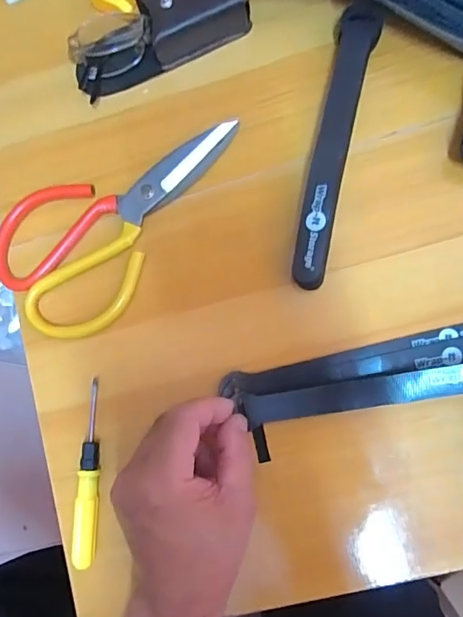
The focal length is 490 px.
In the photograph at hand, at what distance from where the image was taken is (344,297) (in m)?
0.350

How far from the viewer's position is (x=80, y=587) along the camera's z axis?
1.083 feet

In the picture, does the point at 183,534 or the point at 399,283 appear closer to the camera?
the point at 183,534

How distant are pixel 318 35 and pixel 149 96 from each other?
0.135 metres

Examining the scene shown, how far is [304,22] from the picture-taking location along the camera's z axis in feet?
1.268

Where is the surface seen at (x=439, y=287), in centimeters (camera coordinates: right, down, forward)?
(14.4, -1.4, 34.6)

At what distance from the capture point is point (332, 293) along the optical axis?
0.352 metres

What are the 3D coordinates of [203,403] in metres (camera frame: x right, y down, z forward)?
(-0.017, 0.058, 0.293)

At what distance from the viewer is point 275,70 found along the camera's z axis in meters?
0.389

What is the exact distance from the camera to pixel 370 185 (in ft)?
1.171

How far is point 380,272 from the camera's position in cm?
35.1

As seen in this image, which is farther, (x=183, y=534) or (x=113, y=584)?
(x=113, y=584)

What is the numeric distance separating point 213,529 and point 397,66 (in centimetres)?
34.2

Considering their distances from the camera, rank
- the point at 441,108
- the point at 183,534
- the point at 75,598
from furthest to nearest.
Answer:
the point at 441,108 > the point at 75,598 > the point at 183,534

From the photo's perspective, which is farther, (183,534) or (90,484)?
(90,484)

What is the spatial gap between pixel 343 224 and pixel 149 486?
0.724ft

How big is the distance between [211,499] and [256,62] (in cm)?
32.2

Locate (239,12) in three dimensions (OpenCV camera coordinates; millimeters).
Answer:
(5, -211, 369)

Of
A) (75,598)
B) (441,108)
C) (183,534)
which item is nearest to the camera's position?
(183,534)

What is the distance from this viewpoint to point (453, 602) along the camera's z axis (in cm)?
54.8

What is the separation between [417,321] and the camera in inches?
13.42

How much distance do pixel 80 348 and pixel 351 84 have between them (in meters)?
0.273

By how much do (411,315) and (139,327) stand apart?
0.196 metres
